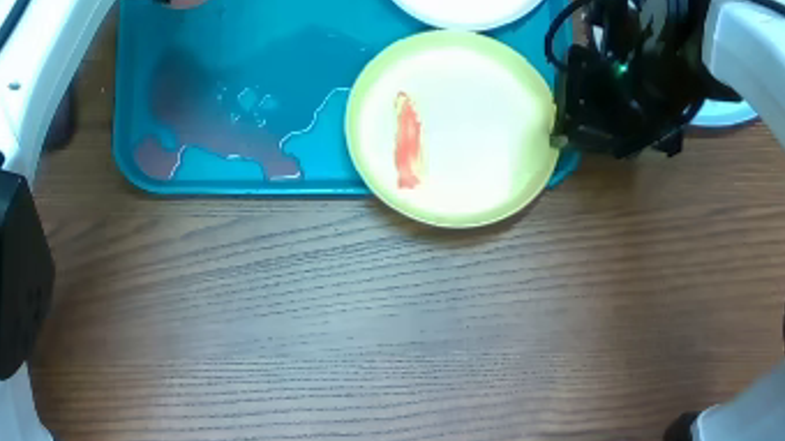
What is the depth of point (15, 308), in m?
0.48
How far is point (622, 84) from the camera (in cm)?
77.1
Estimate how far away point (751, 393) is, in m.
0.61
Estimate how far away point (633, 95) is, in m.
0.76
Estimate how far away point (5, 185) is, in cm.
44.5
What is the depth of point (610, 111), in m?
0.79
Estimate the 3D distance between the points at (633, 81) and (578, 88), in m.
0.05
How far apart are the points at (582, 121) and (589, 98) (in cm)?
2.2
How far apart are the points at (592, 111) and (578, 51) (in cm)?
5.0
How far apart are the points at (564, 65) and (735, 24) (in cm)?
21.2
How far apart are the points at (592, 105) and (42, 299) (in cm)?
45.5
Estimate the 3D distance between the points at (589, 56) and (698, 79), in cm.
11.2
